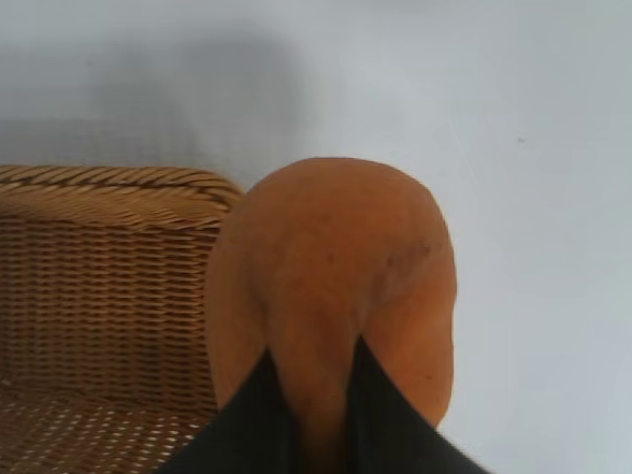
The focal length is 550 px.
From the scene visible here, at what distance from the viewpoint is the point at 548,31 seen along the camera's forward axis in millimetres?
293

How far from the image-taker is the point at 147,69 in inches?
13.73

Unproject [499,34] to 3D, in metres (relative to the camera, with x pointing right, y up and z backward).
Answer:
(0.100, 0.110, -0.299)

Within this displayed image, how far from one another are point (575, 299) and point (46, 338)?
33.4cm

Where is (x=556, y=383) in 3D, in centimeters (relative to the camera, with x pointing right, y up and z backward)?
(13.2, -8.0, -30.8)

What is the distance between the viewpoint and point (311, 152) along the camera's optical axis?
1.085 feet

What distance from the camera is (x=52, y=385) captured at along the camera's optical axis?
377 millimetres

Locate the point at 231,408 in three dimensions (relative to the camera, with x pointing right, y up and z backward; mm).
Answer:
(-13, -26, -85)

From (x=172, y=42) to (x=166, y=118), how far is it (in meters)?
0.047

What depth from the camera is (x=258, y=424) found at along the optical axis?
0.081 metres

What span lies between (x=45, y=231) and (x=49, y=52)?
0.119 metres

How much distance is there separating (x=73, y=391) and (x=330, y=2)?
0.982 feet

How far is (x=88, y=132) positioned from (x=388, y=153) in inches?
7.79

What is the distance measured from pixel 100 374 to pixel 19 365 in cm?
6.1

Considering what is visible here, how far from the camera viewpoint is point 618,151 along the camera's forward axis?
0.293 meters

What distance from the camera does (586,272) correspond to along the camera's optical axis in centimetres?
29.7

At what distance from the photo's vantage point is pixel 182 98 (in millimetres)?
345

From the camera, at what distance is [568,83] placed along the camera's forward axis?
0.965 feet
